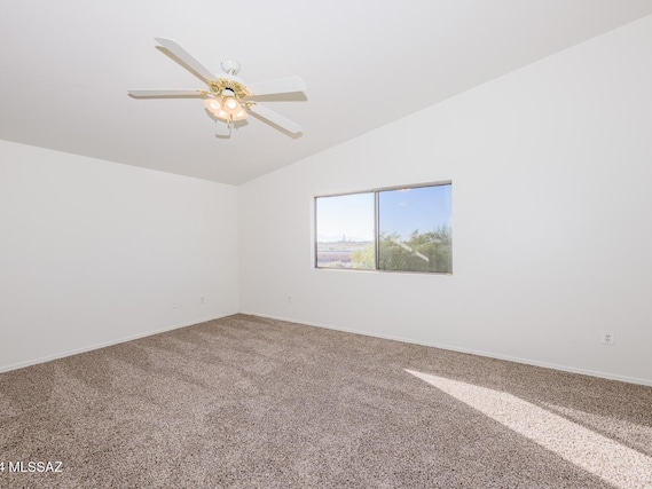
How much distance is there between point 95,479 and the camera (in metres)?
1.63

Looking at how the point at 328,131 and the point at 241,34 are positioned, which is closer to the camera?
the point at 241,34

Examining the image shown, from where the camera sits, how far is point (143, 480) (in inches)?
63.7

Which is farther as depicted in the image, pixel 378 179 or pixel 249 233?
pixel 249 233

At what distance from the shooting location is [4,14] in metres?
1.72

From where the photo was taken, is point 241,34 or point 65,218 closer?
point 241,34

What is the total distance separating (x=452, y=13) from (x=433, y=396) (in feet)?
9.61

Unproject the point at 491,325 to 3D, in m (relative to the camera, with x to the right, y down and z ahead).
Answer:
(1.79, 0.88, 3.28)

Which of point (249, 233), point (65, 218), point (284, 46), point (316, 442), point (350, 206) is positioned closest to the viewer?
point (316, 442)

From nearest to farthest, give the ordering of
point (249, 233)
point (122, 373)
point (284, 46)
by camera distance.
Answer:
point (284, 46) → point (122, 373) → point (249, 233)

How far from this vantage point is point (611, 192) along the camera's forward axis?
2694 millimetres

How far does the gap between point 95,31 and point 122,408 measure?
2617 mm

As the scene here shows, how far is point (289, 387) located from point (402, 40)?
303 cm

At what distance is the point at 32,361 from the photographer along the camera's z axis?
325 centimetres

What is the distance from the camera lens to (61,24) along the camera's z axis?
184 cm

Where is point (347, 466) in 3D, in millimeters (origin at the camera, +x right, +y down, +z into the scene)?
(122, 1242, 1703)

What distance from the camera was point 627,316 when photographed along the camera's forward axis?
2669mm

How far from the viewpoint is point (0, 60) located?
6.65ft

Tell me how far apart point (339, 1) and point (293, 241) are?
3281 mm

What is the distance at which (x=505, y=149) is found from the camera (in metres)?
3.17

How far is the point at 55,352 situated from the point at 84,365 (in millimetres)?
552

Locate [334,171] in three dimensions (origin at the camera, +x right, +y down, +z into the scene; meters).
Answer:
(0.12, -1.07, 4.42)

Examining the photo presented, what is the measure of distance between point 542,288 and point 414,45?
2.57m
